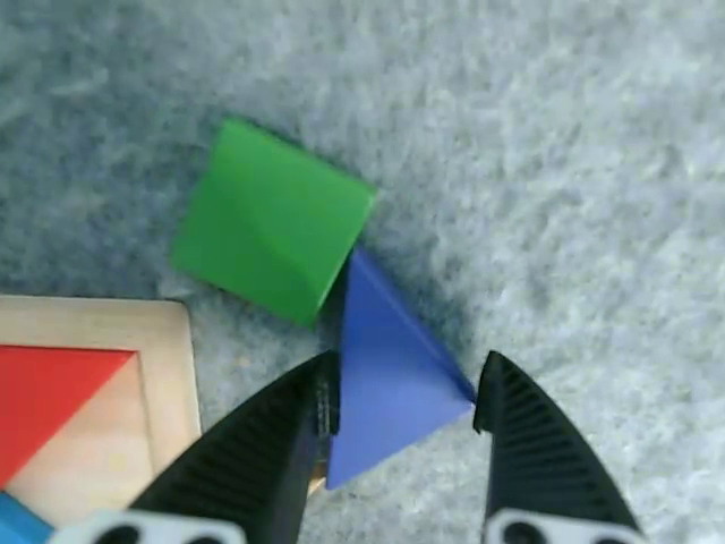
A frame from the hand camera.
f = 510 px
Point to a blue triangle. (380, 357)
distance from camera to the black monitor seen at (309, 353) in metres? Black monitor not found.
